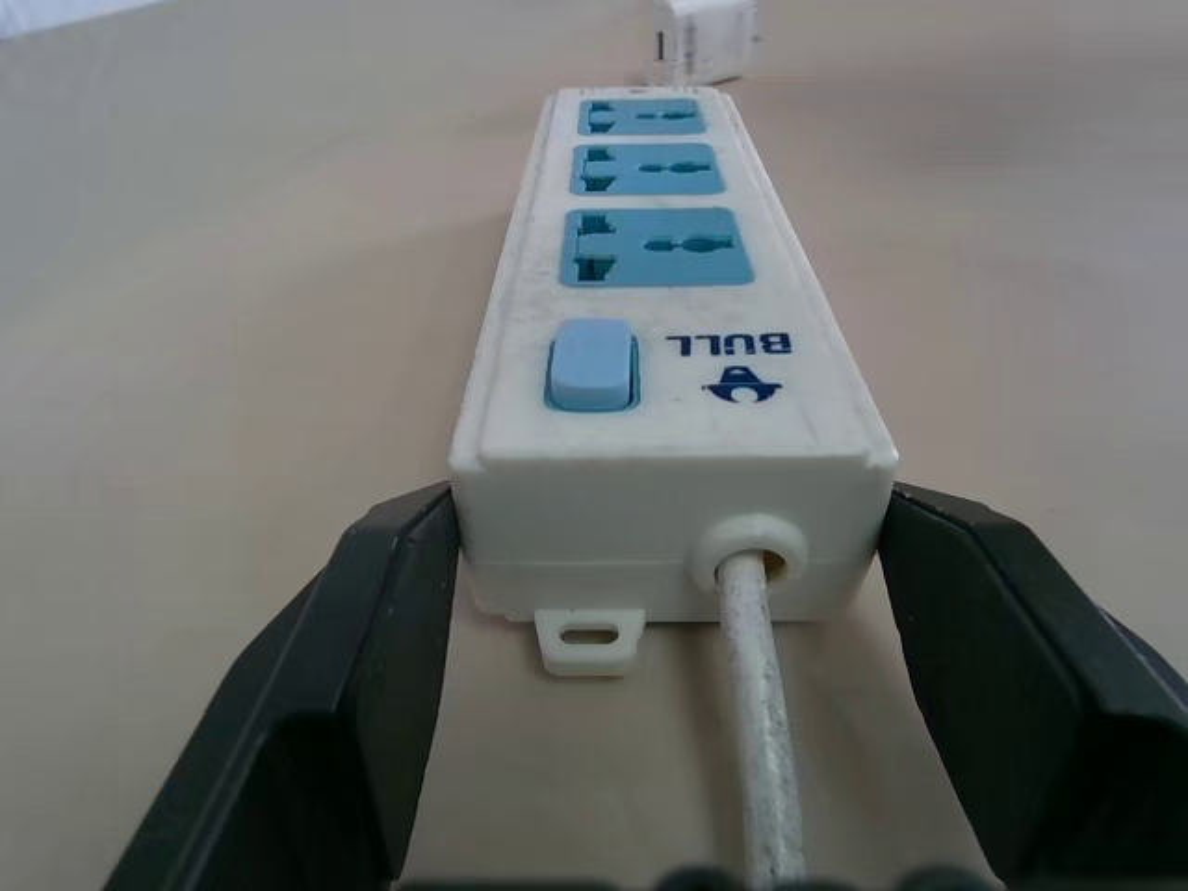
To grasp the blue switch, the gripper must open about 0.4 in.
